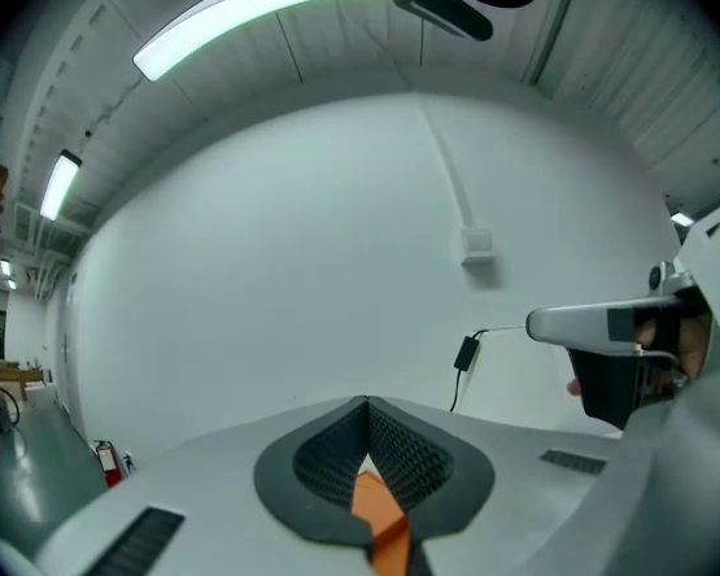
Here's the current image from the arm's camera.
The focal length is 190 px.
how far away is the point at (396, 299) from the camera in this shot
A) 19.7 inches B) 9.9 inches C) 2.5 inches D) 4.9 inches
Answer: A
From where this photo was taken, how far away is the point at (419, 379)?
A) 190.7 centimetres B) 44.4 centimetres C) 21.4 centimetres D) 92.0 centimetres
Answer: B
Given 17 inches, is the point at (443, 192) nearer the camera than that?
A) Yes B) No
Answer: B
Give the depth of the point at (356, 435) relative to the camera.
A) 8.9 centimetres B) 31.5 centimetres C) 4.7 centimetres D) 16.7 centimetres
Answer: A
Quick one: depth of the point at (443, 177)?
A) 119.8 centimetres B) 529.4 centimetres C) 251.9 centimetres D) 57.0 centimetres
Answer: D
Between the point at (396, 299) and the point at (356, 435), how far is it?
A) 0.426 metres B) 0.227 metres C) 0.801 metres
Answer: A
